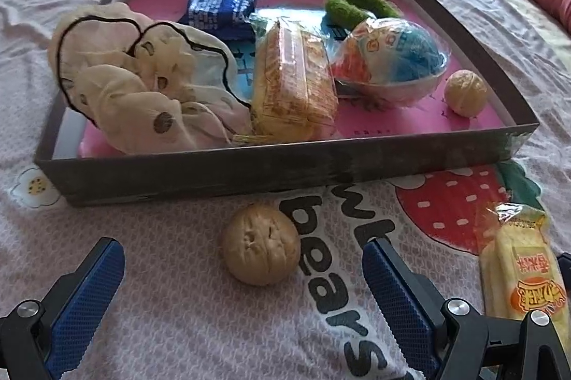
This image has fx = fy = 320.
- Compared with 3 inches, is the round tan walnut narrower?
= Yes.
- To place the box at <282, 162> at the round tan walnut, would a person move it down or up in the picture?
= down
